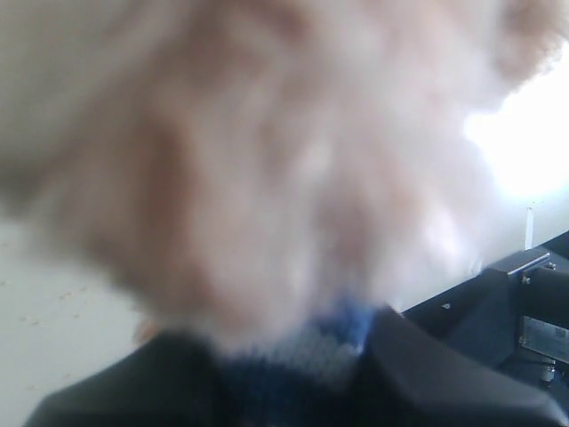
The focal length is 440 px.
**Compared with the point at (33, 46), is the point at (479, 249) closer to the camera?**
no

**i need the depth for the point at (490, 235)
[centimeters] Use a full sentence.**
The depth of the point at (490, 235) is 49.6 centimetres.

**Depth of the point at (558, 149) from the viewer? [centimeters] Use a full sentence.**
The point at (558, 149) sits 59.6 centimetres from the camera.

**in the picture how much farther away the point at (452, 302) is than the point at (15, 326)
[centimeters] Use a full sentence.**
Measured from the camera, the point at (452, 302) sits behind the point at (15, 326) by 26.8 centimetres.

**Tell me how far into the scene the point at (495, 343) sits, measured from the camera. [centimeters] Use a full sentence.**
Measured from the camera, the point at (495, 343) is 50.2 centimetres away.

**Tell me how far it is between the point at (479, 249) and the point at (15, 326). [centimeters] Use a full sentence.**
The vector from the point at (479, 249) to the point at (15, 326) has a length of 44.1 centimetres.

